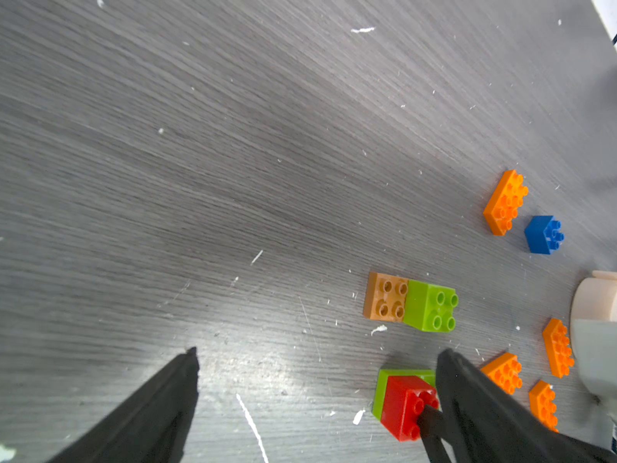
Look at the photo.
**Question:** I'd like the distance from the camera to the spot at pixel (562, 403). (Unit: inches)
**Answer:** Depth: 14.2 in.

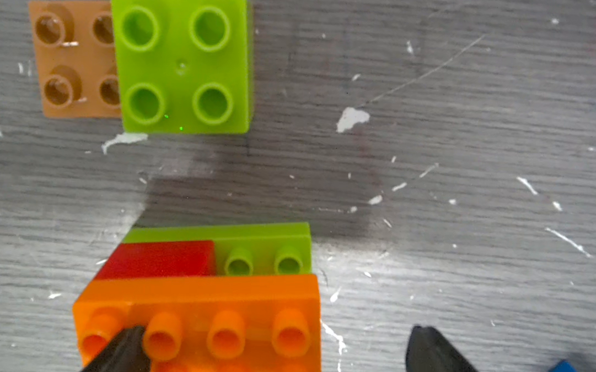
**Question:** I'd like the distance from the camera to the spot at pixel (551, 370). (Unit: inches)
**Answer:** Depth: 6.0 in.

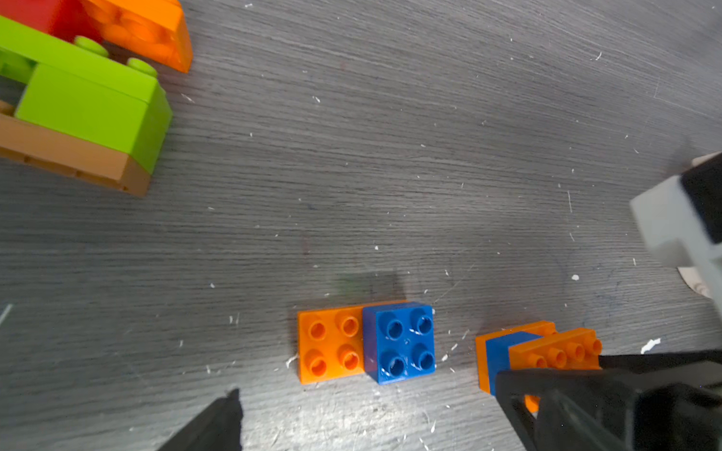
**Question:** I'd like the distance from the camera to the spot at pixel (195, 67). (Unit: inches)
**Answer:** Depth: 6.3 in.

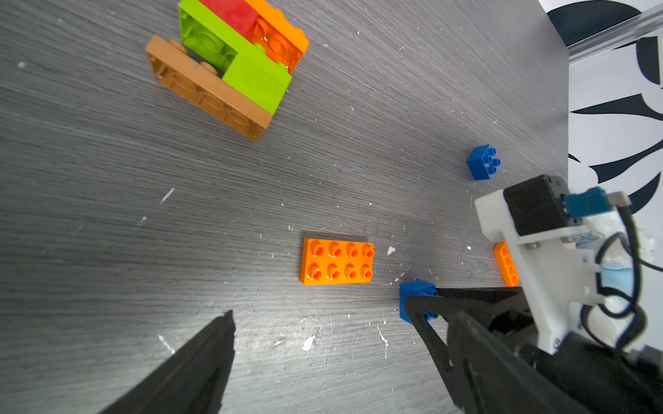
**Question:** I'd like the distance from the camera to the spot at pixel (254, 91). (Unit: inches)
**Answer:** Depth: 5.4 in.

